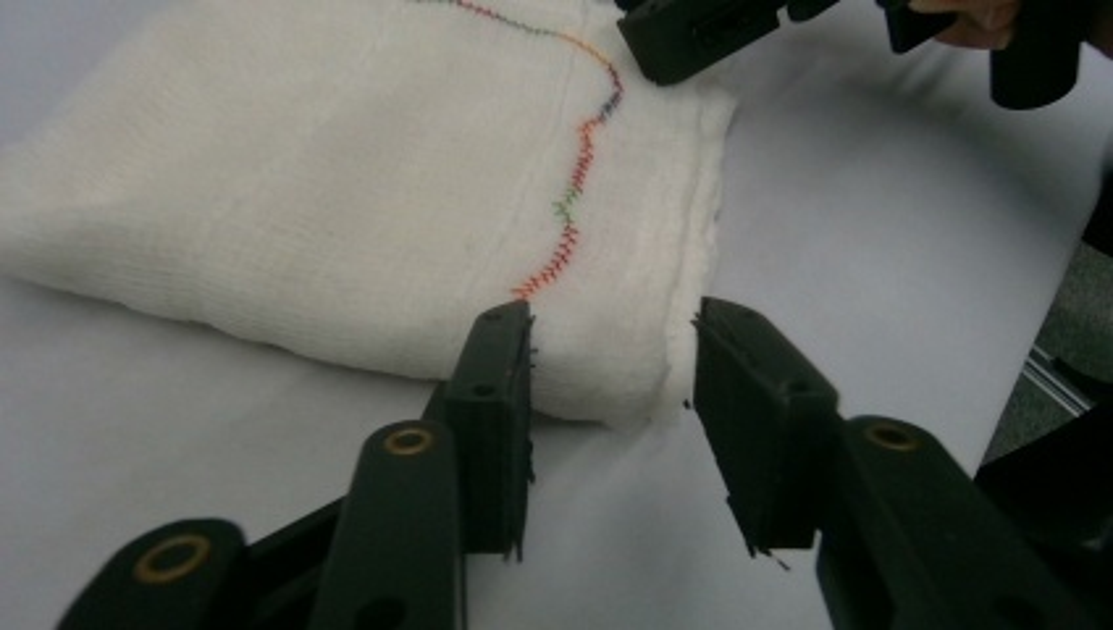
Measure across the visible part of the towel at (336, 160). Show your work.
Actual size ≈ 14.9 cm
Opposite edges: (61, 106), (712, 236)
Size in the image = √((712 - 61)² + (236 - 106)²) = 664 px
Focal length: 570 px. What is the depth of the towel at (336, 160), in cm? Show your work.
Depth = focal length × actual size / size in the image = 570 × 14.9 / 664 = 12.8 cm
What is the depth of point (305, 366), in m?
0.119
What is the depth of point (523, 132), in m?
0.146
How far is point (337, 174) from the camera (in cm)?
12.2
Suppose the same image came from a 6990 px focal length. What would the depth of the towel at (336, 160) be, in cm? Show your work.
Depth = focal length × actual size / size in the image = 6990 × 14.9 / 664 = 156.9 cm
